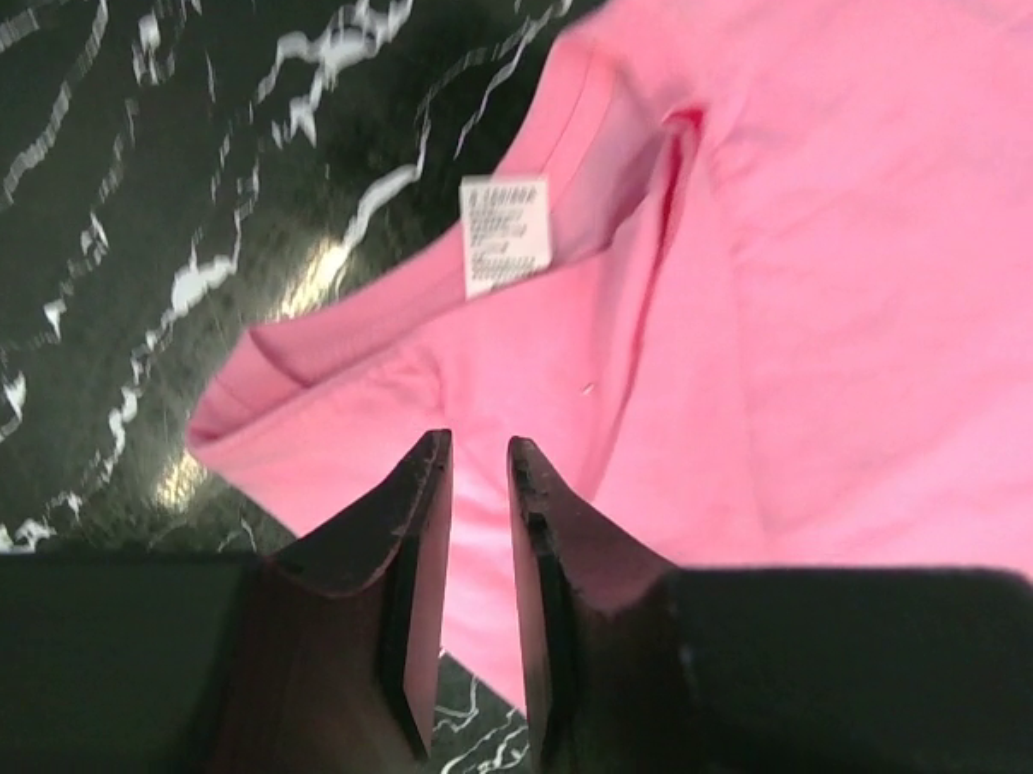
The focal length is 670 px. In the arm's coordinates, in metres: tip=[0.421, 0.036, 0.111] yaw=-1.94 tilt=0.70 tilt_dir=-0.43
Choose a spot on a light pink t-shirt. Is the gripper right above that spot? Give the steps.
Light pink t-shirt: at (768, 347)
Spot straight below the gripper: (467, 379)
Gap right in the picture: about 0.113 m
Gap up in the picture: about 0.013 m
Picture right, in the arm's axes = (cos(yaw), sin(yaw)) = (cos(-1.94), sin(-1.94)) = (-0.361, -0.933)
Picture up, in the arm's axes = (-sin(yaw), cos(yaw)) = (0.933, -0.361)
Move = gap right * picture right + gap up * picture up = 0.113 * (-0.361, -0.933) + 0.013 * (0.933, -0.361) = (-0.029, -0.110) m
New position = tip + move = (0.421, 0.036) + (-0.029, -0.110) = (0.392, -0.074) m
Distance to move = sqrt((-0.029)^2 + (-0.110)^2) = 0.114 m
Lined up (within 0.02 m)? 0.114 >= 0.02, so no
